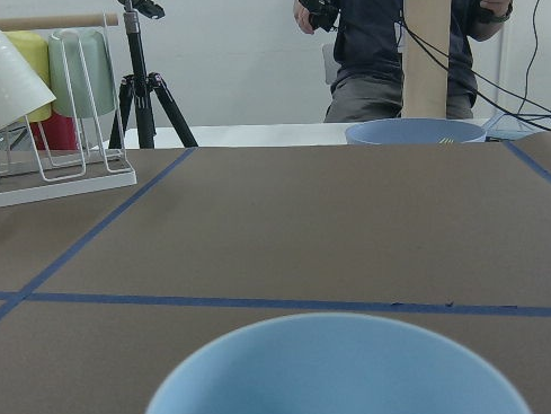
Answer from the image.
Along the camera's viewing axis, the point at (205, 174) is 58.6 cm out.
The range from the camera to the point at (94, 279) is 35.5 cm.
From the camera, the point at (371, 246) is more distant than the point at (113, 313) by 7.0 cm.
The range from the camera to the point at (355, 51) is 154.7 cm.
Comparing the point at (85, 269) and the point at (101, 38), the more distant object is the point at (101, 38).
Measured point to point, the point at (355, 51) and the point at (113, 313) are 138.2 cm apart.
